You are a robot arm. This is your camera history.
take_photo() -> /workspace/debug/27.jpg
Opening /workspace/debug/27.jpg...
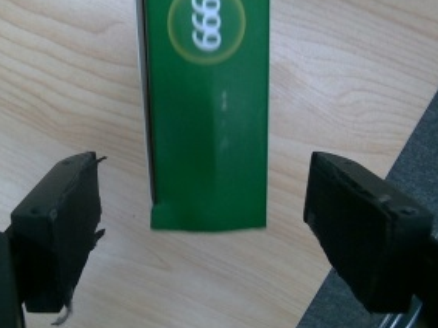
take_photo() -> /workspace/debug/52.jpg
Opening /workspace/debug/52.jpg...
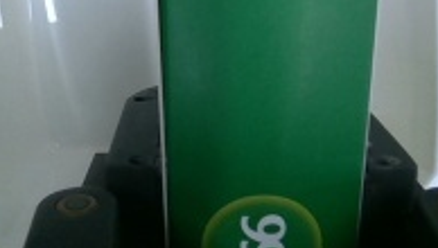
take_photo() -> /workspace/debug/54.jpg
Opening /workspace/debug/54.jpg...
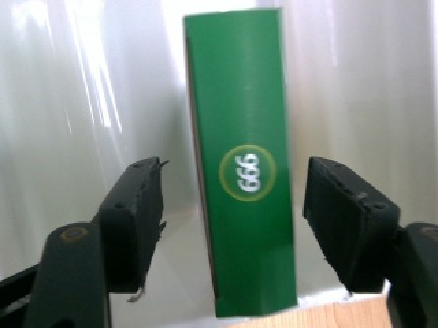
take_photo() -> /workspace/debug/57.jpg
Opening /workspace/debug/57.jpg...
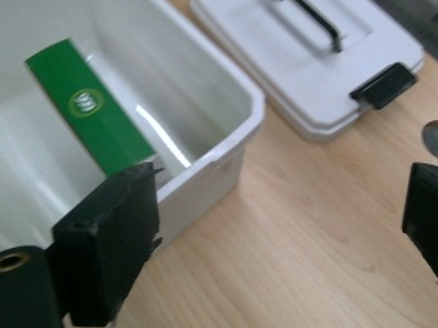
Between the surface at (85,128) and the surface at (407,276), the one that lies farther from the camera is the surface at (407,276).
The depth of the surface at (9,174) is 315 mm.
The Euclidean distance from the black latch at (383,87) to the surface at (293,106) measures 90 mm.
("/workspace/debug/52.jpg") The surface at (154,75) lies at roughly 280 mm from the camera.
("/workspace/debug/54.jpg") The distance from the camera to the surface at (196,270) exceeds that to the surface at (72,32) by 36 mm.
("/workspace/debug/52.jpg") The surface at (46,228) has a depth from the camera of 69 mm.
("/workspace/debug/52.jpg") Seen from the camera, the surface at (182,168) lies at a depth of 72 mm.
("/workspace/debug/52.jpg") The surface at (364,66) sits 69 mm from the camera.
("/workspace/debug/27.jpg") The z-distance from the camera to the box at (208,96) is 72 mm.
